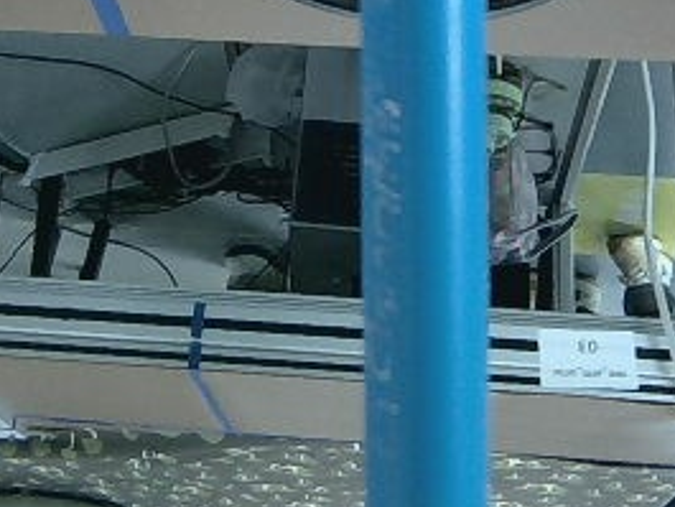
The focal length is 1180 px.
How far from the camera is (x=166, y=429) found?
1256mm

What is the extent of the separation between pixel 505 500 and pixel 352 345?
0.513 m

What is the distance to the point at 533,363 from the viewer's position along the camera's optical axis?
1018 millimetres

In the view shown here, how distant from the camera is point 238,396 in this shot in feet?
3.594

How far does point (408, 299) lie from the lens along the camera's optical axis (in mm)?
123

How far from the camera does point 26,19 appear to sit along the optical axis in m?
0.451

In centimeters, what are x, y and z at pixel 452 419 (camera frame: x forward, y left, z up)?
(12.5, -1.2, -1.7)

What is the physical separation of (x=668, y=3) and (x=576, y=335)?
64.3 cm

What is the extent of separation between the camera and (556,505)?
1458 millimetres

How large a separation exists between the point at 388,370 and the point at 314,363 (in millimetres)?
899

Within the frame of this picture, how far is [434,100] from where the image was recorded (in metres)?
0.118

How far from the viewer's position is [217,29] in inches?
17.62

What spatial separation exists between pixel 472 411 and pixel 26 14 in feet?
1.195

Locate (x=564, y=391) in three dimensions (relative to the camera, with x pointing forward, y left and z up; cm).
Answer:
(100.8, -19.0, -11.4)

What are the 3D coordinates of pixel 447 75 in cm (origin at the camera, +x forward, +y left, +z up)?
(11.8, -1.1, 1.8)

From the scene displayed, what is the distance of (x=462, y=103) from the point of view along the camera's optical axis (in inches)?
4.70

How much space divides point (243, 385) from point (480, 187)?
0.954 m
